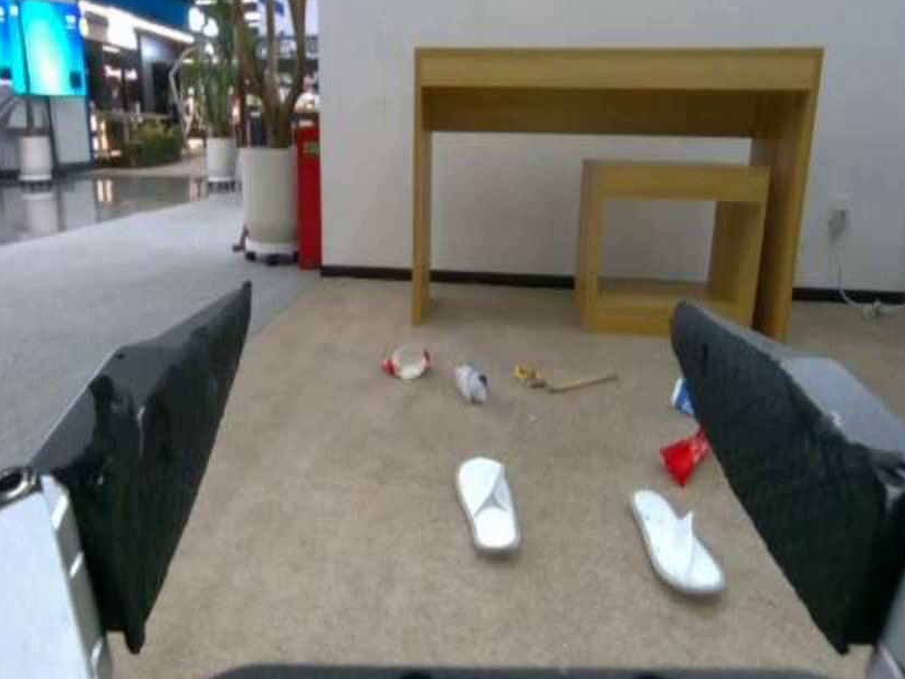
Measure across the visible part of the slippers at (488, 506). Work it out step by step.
Actual size ≈ 9.4 cm
Opposite edges: (465, 512), (513, 500)
Size in the image = √((513 − 465)² + (512 − 500)²) = 49 px
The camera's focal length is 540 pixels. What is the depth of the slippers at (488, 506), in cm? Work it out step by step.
Depth = focal length × actual size ÷ size in the image = 540 × 9.4 ÷ 49 = 103.6 cm
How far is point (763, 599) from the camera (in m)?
0.82
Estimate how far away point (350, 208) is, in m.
2.52
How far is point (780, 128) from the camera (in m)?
1.83
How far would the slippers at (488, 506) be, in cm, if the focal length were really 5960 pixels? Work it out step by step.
Depth = focal length × actual size ÷ size in the image = 5960 × 9.4 ÷ 49 = 1143.3 cm
